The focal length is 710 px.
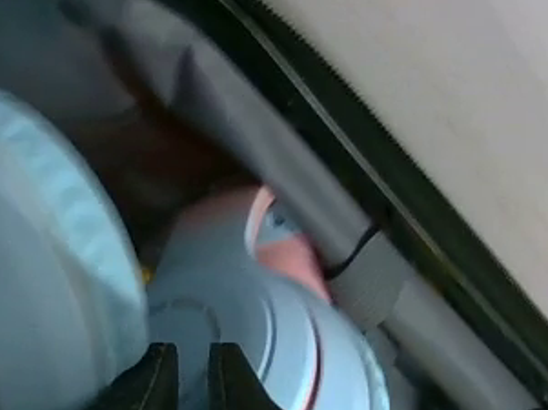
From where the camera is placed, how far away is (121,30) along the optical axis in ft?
0.560

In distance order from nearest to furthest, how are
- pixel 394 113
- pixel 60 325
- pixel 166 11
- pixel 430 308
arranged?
pixel 60 325
pixel 166 11
pixel 430 308
pixel 394 113

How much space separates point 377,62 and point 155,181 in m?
0.176

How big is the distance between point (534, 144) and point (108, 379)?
0.897 feet

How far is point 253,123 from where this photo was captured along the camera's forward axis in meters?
0.187

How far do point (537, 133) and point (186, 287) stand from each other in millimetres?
215

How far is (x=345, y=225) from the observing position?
210mm

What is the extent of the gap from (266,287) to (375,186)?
48 millimetres

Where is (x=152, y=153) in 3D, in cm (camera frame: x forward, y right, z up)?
(20.2, -3.5, 1.4)

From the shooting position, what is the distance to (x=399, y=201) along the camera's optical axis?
205 millimetres

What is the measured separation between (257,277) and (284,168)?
0.113 feet

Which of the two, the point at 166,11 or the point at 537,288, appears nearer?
the point at 166,11

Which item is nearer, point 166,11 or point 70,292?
point 70,292

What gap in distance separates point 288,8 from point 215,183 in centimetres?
17.0

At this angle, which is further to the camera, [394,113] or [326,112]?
[394,113]

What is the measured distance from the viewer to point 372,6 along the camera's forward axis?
0.325 m

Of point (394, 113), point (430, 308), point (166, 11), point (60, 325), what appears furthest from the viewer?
point (394, 113)

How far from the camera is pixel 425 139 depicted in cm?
37.2

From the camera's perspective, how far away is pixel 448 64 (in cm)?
32.7

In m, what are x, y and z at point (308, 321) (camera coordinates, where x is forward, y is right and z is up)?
(0.170, 0.008, -0.028)

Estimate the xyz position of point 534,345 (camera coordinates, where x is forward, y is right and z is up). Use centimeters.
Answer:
(23.9, 8.6, -4.7)

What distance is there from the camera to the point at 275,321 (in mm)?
165

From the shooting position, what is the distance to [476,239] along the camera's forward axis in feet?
0.728
